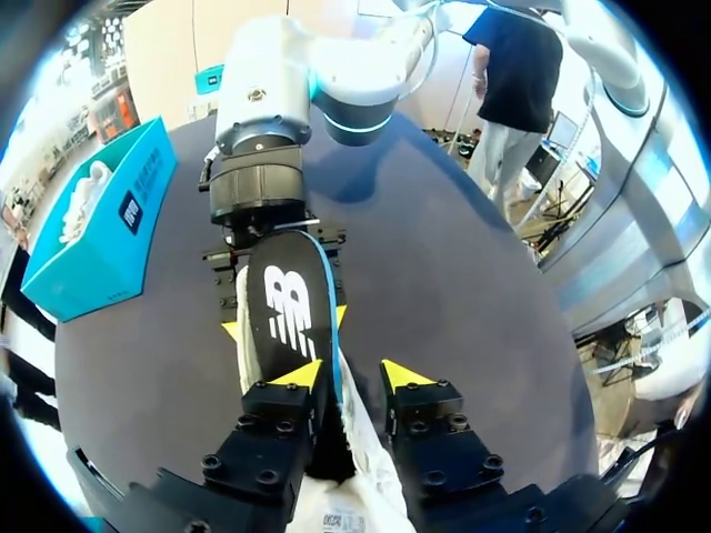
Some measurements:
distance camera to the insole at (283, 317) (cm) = 13.8
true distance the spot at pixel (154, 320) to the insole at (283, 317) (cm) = 24.1
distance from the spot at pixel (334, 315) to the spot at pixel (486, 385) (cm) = 22.8
